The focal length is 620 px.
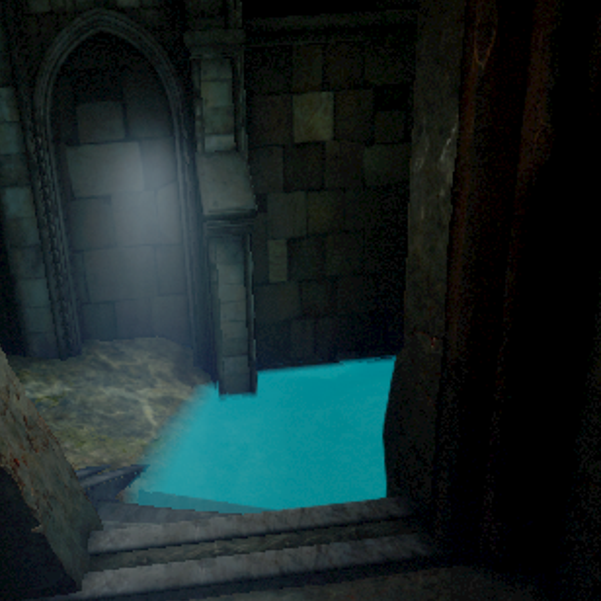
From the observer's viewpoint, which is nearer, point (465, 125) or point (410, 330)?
point (465, 125)

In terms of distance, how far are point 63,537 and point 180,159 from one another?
7044 millimetres

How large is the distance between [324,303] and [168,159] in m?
3.28

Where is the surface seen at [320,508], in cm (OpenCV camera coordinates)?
(10, 109, 322)

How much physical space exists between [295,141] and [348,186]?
105 centimetres

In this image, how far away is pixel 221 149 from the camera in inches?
342

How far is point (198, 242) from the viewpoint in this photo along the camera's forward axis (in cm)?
920

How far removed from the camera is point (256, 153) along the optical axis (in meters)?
9.35

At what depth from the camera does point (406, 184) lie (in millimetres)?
10017

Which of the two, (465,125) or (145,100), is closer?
(465,125)

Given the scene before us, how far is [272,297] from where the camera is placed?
994cm

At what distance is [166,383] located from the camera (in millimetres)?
9167

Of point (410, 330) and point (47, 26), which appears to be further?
point (47, 26)

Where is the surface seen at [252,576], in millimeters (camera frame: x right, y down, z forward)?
(-218, 1248, 2704)

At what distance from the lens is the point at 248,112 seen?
30.1 ft

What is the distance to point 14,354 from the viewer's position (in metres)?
8.96

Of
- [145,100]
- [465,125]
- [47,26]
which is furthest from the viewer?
[145,100]

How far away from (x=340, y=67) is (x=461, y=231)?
7.42 m

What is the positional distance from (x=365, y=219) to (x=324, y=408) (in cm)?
297

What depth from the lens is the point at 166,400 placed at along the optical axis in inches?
342

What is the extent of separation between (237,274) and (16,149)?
341 cm

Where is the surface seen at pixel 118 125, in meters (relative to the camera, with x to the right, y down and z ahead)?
(-2.67, -2.51, 9.06)

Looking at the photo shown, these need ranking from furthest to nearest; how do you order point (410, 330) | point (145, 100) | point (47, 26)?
point (145, 100) > point (47, 26) > point (410, 330)
